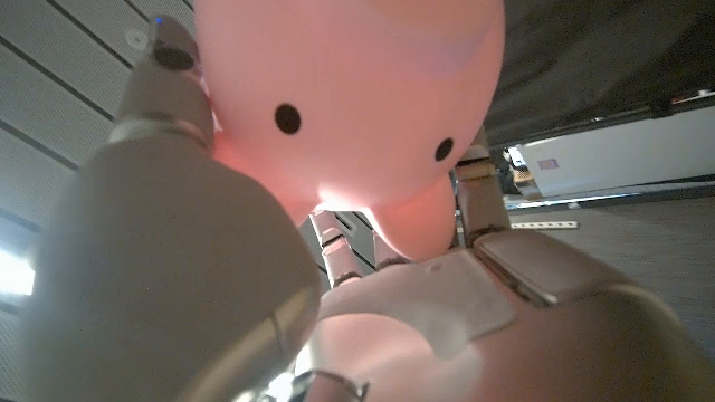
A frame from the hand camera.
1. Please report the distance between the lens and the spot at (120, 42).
It's roughly 57.1 cm from the lens.
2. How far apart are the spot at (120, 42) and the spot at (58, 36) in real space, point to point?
Just about 9.6 cm.
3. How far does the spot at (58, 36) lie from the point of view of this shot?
It's roughly 51.8 cm from the lens.
